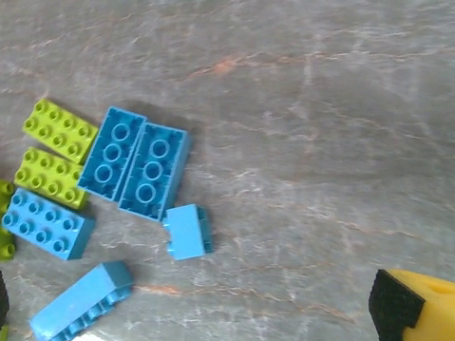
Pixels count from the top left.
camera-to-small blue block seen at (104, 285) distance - 235mm
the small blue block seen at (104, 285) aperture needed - 26mm
